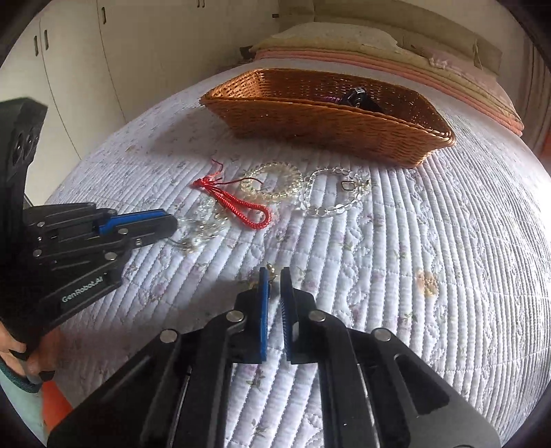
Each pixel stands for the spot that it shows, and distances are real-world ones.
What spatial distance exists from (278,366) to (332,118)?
0.193 metres

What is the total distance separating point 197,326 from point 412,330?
13.3 cm

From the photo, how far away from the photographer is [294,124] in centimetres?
20.0

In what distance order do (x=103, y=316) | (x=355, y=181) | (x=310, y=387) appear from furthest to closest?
(x=355, y=181)
(x=103, y=316)
(x=310, y=387)

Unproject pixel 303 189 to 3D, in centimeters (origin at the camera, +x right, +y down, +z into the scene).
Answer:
(2.5, -3.0, 18.2)

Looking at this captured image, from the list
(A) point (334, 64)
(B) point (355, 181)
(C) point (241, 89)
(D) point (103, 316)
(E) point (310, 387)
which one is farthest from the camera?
(A) point (334, 64)

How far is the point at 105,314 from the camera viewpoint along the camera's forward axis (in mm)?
113

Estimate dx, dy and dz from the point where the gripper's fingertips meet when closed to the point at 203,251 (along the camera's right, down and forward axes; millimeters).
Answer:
(-52, -17, 18)

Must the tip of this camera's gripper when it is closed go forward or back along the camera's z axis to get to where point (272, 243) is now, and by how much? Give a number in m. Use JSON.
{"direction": "forward", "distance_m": 0.020}

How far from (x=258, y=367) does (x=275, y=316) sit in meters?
0.033

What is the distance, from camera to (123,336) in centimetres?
10.4

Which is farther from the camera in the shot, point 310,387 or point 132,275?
point 132,275

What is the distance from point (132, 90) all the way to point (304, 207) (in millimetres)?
1314

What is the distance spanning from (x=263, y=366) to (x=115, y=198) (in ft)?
0.755

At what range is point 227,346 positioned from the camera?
66mm

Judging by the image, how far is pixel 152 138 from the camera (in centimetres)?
28.6

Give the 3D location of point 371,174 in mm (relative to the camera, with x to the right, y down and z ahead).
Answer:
(97, -50, 193)

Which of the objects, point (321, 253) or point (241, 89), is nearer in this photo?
point (321, 253)

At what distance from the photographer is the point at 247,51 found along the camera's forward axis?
4.883 feet

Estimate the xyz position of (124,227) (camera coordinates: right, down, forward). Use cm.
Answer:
(-9.7, 0.2, 11.3)

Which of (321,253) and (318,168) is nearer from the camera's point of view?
(321,253)

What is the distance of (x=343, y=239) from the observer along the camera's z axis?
146 millimetres

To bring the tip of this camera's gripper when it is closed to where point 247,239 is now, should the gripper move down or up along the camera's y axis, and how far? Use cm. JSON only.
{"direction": "up", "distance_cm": 2.5}

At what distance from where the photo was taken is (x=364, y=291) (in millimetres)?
120

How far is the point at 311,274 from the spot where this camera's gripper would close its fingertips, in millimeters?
23

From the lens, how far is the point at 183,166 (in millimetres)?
220

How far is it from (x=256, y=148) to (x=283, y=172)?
5.6 centimetres
